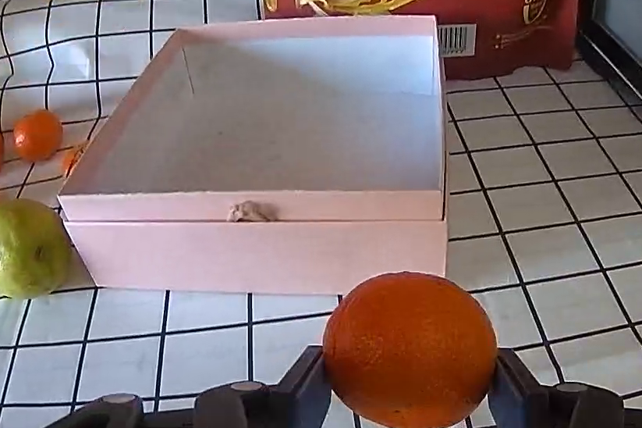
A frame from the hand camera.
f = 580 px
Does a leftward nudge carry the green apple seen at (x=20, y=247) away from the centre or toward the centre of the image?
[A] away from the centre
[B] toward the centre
[A] away from the centre

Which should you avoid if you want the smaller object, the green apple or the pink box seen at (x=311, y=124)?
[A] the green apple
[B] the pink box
[B] the pink box

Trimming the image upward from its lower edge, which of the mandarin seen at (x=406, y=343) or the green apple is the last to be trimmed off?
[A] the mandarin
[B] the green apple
[B] the green apple

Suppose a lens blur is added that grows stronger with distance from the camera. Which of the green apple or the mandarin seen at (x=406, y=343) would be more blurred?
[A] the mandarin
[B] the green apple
[B] the green apple

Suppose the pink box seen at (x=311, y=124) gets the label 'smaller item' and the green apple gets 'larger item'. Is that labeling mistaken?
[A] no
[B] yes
[B] yes

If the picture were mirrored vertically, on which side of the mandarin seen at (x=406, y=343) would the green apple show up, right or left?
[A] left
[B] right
[A] left

